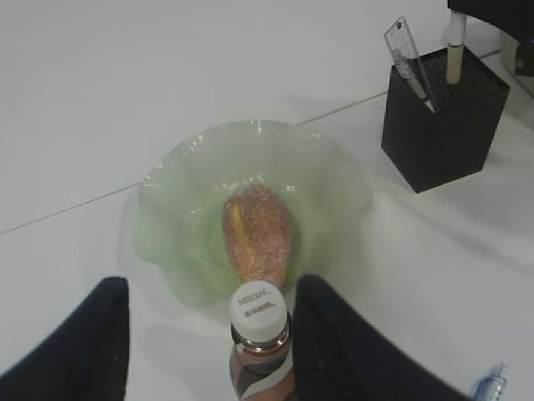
Toward the pen holder at 440,147, does the bottle cap at 258,305 need to move up or down in the image? Return JSON.
=> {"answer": "up"}
Going by the image alone, is the blue-grey pen at 491,388 on the right or the left of the bottle cap at 258,305? Return JSON.
=> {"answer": "right"}
From the camera's view, to reach the pen holder at 440,147, which way must the bottle cap at 258,305 travel horizontally? Return JSON.
=> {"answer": "right"}
